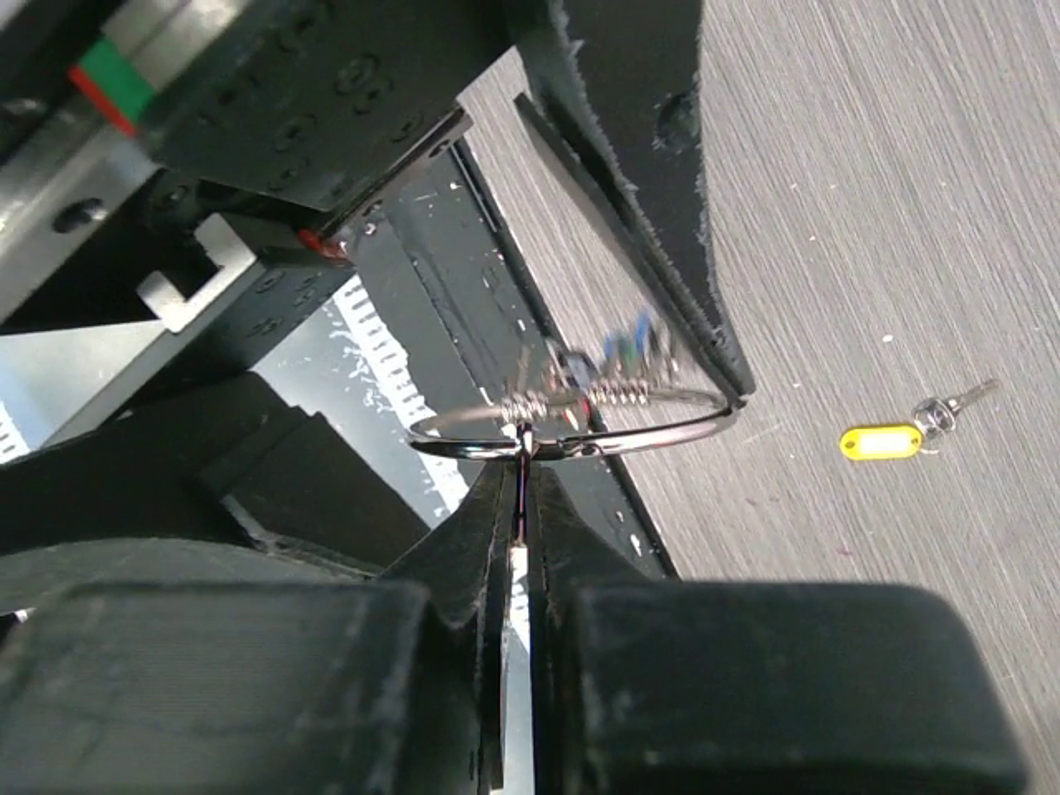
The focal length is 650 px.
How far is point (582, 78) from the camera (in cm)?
7.6
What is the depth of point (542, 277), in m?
0.445
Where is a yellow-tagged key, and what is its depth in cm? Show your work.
Pixel: (870, 443)
Edge pixels: (840, 444), (921, 440)
Size in pixels = sqrt((921 - 840)^2 + (444 - 440)^2) = 81 px
Real size: about 5.0 cm
Distance = focal length * real size / size in pixels = 650 * 5.0 / 81 = 40.1 cm
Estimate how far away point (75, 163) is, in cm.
7.1
